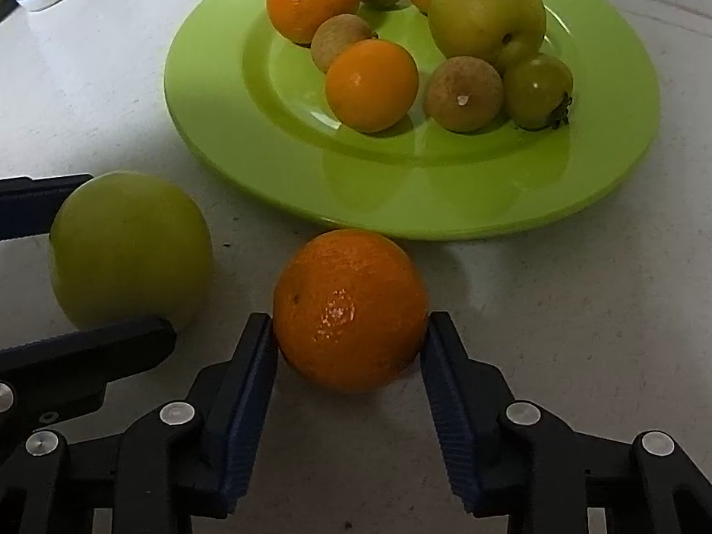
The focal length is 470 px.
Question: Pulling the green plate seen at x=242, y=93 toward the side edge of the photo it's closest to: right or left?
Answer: Left.

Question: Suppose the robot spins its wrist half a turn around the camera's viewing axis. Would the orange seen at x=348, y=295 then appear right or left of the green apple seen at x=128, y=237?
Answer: Left.

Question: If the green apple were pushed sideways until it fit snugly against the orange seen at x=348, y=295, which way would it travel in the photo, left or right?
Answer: Right.

